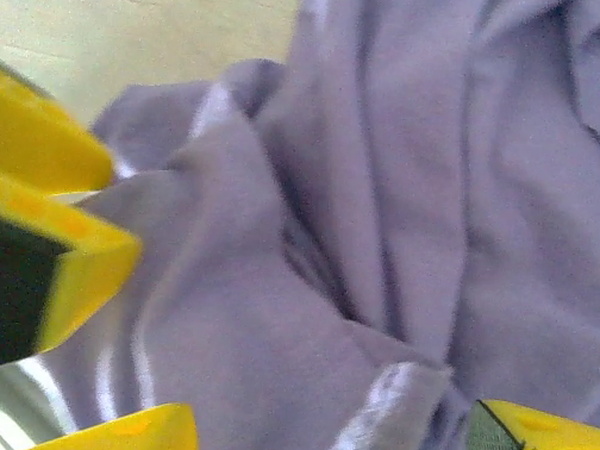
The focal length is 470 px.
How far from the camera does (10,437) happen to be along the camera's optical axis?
0.956 ft

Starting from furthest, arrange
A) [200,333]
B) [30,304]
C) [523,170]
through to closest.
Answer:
[523,170] → [200,333] → [30,304]

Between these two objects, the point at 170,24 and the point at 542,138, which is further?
the point at 170,24

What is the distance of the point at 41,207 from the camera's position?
4.96 inches

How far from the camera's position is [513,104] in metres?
0.18

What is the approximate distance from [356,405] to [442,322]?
0.136 ft

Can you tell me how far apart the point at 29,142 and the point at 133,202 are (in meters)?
0.05

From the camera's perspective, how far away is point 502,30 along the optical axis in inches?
6.85

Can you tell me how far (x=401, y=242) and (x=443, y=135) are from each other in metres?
0.04

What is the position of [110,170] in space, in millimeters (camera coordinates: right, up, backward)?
(-78, 22, -199)

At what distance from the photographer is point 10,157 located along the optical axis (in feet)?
0.58

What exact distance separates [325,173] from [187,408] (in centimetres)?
11.2

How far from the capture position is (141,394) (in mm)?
146

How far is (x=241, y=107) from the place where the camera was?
0.689 ft

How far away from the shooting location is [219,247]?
0.16 meters

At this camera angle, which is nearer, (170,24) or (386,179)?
(386,179)

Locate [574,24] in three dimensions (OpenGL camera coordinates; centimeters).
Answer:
(10.5, 7.7, -17.7)

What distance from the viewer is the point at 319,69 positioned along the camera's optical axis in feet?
0.60

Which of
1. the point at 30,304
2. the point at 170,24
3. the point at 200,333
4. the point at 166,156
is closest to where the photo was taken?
the point at 30,304

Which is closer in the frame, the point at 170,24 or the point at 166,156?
the point at 166,156

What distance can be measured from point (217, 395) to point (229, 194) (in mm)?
68

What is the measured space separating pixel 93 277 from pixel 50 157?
7.7 centimetres

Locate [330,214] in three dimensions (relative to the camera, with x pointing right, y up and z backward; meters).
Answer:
(0.012, 0.004, -0.180)
